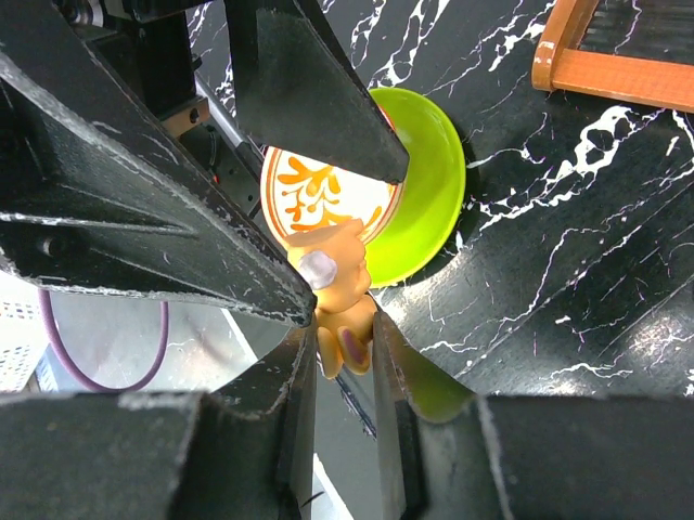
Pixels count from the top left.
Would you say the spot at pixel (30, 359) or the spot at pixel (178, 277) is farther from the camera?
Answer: spot at pixel (30, 359)
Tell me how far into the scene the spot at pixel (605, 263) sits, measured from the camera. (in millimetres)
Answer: 246
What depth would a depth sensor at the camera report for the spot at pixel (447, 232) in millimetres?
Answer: 280
